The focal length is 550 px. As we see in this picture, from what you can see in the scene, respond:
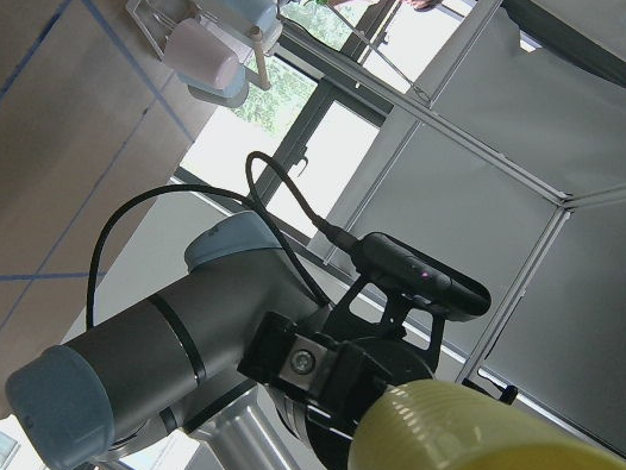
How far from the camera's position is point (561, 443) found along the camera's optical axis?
5.64 inches

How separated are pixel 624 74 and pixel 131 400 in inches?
128.16

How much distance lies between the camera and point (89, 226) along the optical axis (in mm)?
1098

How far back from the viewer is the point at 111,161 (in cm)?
100.8

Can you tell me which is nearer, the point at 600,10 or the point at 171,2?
the point at 171,2

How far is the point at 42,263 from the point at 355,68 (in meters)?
0.876

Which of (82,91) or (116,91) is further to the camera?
(116,91)

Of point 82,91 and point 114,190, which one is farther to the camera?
point 114,190

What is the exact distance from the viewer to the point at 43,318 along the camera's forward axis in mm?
1155

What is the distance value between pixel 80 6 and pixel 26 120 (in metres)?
0.156

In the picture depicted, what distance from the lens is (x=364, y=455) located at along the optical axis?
0.167 metres

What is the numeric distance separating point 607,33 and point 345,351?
122.34 inches

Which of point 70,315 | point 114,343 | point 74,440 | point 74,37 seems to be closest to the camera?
point 74,440

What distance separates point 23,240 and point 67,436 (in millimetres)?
586

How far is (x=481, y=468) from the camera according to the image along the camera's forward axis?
15.3cm

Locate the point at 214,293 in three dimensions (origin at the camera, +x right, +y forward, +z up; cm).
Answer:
(-7.7, 43.7, -4.6)

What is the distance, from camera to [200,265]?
0.464 meters

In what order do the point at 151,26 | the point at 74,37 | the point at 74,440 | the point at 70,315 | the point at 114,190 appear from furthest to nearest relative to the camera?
the point at 70,315 > the point at 114,190 > the point at 151,26 > the point at 74,37 > the point at 74,440

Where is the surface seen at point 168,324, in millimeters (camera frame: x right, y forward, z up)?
(-109, 418, -67)

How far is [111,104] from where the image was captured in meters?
0.877

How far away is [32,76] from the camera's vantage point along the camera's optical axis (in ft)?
2.137

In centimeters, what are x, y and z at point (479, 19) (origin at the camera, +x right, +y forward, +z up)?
(85.7, 284.1, 111.3)

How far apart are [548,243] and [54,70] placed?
123.1cm
